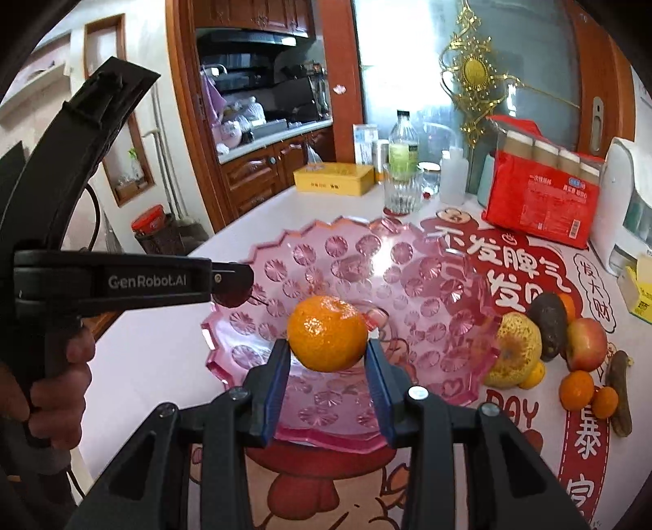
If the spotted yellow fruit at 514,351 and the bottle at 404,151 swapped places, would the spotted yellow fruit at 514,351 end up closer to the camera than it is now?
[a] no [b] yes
a
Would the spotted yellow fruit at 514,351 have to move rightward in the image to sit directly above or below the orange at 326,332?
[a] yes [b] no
b
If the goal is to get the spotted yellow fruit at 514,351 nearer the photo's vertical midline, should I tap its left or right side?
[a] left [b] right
b
